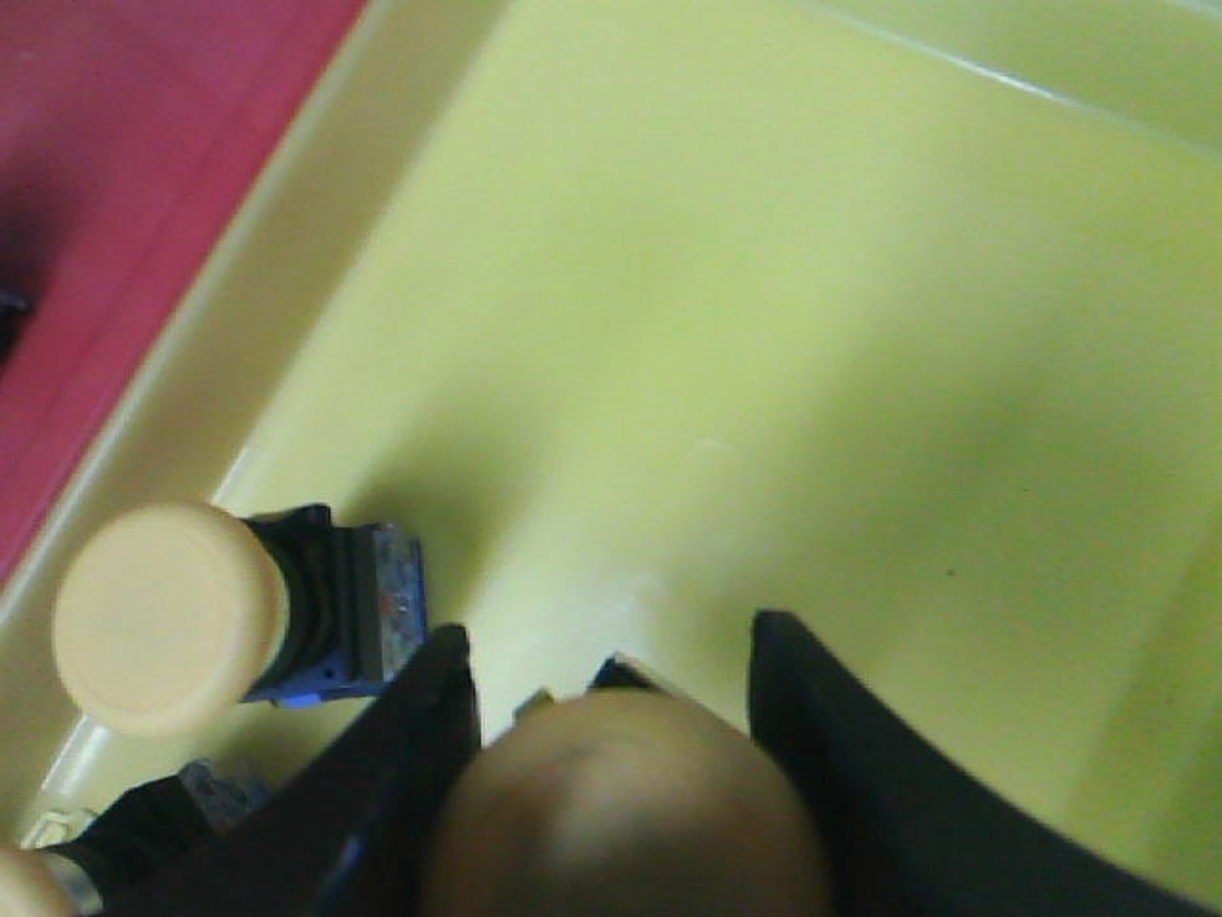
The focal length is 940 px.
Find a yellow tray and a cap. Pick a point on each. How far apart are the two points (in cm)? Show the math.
Yellow tray: pixel (701, 314), depth: about 22.7 cm
Cap: pixel (172, 606), depth: about 15.3 cm
Difference across the image: about 10.9 cm
Depth difference = 22.7 - 15.3 = 7.4 cm
Total distance = sqrt(difference across the image^2 + depth difference^2) = sqrt(10.9^2 + 7.4^2) = 13.2 cm
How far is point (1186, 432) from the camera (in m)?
0.200
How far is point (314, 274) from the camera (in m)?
0.241
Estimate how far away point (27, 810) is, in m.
0.234
